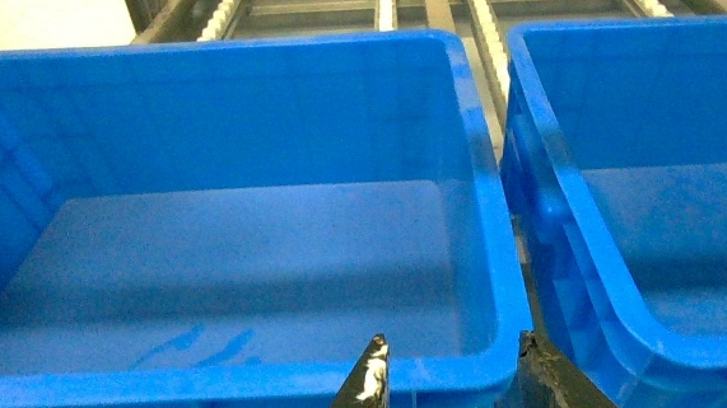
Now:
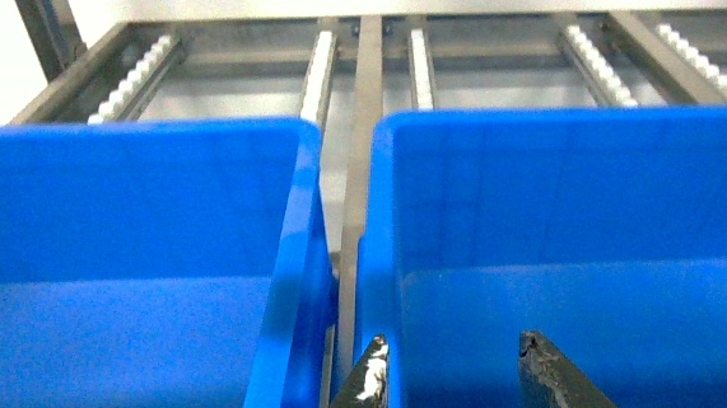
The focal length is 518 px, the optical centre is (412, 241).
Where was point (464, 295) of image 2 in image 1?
hidden
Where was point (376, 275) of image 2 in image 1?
[547, 136]
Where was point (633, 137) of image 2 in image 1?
[723, 42]
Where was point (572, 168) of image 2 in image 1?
[667, 73]
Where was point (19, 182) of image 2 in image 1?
[195, 93]
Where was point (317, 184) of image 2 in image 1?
[470, 80]
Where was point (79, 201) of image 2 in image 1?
[242, 111]
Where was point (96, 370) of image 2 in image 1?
[260, 256]
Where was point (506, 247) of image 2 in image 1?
[600, 150]
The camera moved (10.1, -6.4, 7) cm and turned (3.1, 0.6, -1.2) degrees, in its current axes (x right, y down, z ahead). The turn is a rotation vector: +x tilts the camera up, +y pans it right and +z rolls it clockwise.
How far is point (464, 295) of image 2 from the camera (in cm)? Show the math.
Same point in image 1: hidden, so can't triangulate
Estimated depth ≈ 44.5 cm
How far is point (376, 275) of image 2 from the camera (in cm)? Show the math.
Same point in image 1: (547, 136)
Lens distortion: small
With the camera's turn undone = (547, 136) rotated by (-3.1, -0.6, 1.2) degrees = (542, 168)
Parallax in x = 542 − 376 = 166 px
Pixels from centre = 542 − 412 = 130 px
Depth = (focal length × move right − pixels from centre × move ahead) ÷ parallax = (518 × 10.1 − 130 × 7) ÷ 166 = (5231.8 − 910) ÷ 166 = 4321.8 ÷ 166 = 26.0 cm
